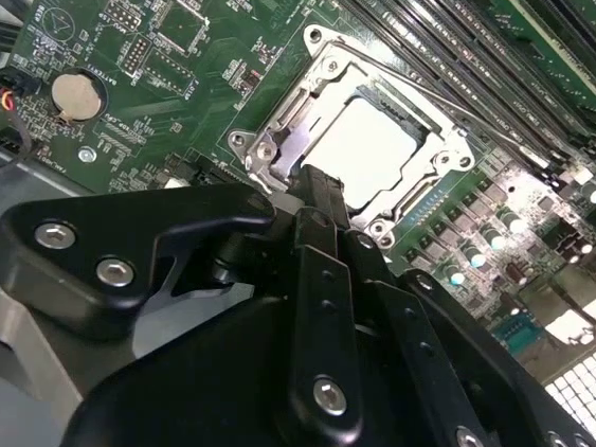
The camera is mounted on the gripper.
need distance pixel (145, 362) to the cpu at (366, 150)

roughly 151 millimeters

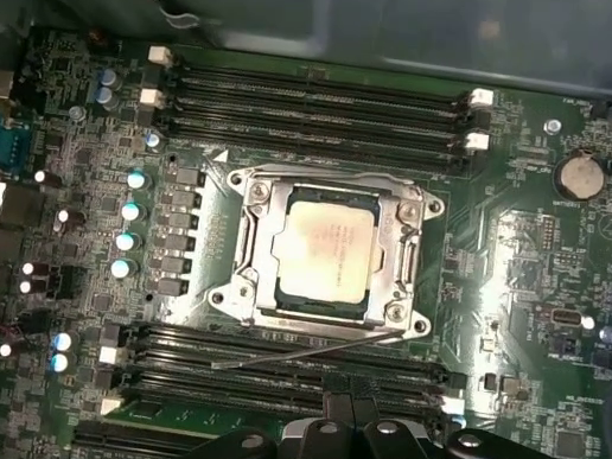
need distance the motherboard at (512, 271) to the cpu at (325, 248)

roughly 90 millimeters

